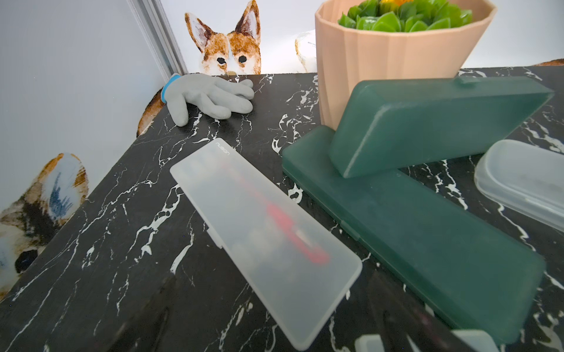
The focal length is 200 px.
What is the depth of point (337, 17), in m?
0.214
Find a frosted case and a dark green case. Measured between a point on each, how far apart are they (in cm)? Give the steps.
Frosted case: pixel (265, 238), depth ≈ 15.9 cm
Dark green case: pixel (427, 244), depth ≈ 13.8 cm
Offset across the image ≈ 11.5 cm
Depth offset = 15.9 - 13.8 = 2.1 cm
Straight-line distance = sqrt(offset across the image^2 + depth offset^2) = sqrt(11.5^2 + 2.1^2) = 11.7 cm
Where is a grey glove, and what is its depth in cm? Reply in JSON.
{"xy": [211, 98], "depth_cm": 31.0}
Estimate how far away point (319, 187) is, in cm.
18.0
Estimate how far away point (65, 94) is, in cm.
25.1
